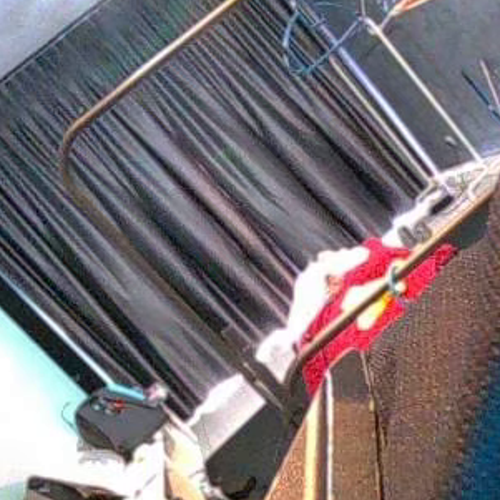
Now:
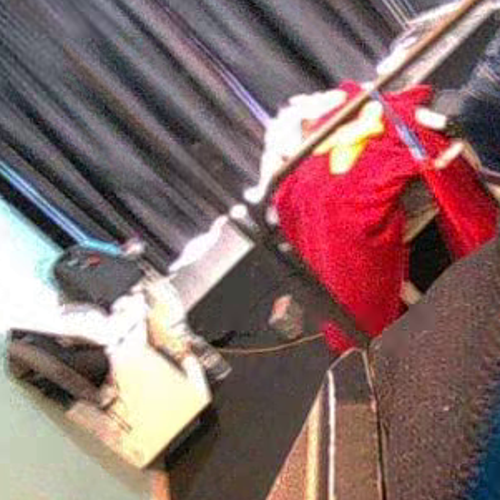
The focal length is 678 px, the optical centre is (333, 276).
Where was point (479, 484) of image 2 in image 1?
on the gripper
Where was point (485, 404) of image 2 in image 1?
on the gripper
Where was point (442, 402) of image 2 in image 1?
on the gripper
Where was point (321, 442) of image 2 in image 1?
on the gripper
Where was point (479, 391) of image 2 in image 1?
on the gripper
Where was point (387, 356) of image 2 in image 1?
on the gripper
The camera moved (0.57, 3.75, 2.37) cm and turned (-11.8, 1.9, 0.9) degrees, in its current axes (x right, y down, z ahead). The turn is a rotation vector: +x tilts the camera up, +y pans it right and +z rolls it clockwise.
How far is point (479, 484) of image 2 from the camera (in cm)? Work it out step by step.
In image 1: it moves with the camera, so can't triangulate
Depth by eye ≈ 5.9 cm
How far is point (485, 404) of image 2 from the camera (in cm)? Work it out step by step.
In image 1: it moves with the camera, so can't triangulate
Depth by eye ≈ 6.1 cm
